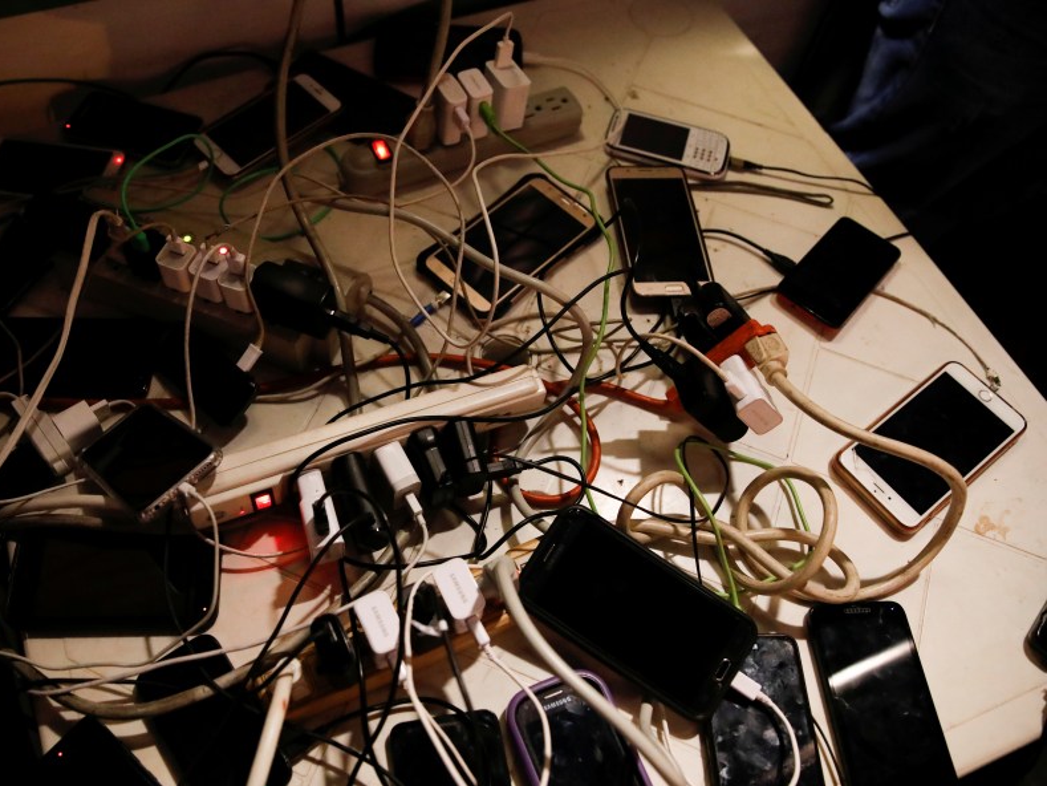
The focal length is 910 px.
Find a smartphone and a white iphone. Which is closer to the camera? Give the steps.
Smartphone: at (634, 611), depth ≈ 54.3 cm
White iphone: at (937, 432), depth ≈ 63.4 cm
Comparison: 54.3 < 63.4
Answer: smartphone
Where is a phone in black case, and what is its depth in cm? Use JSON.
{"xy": [881, 712], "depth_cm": 54.6}
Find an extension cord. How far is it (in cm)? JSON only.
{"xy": [297, 449], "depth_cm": 56.7}
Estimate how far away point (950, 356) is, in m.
0.67
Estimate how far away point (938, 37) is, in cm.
86.7
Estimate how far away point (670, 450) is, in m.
0.63
